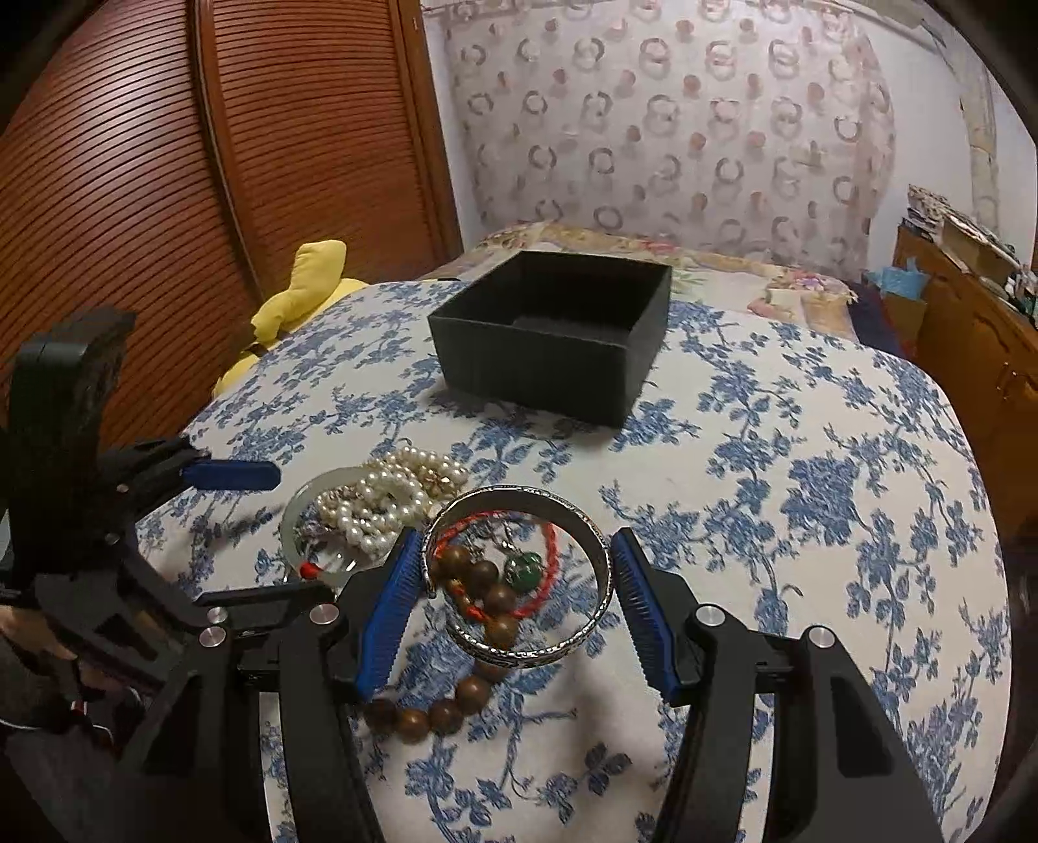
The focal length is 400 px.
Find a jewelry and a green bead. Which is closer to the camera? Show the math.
Jewelry: pixel (542, 504), depth: about 13.5 cm
Green bead: pixel (524, 569), depth: about 16.3 cm
Compare the depths: 13.5 < 16.3
Closer to the camera: jewelry
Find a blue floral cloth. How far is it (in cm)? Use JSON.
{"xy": [787, 466], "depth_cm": 18.6}
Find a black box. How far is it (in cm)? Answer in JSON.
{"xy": [578, 308], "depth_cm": 31.4}
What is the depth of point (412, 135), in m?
1.02
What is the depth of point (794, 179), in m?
1.25
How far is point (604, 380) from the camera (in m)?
0.20
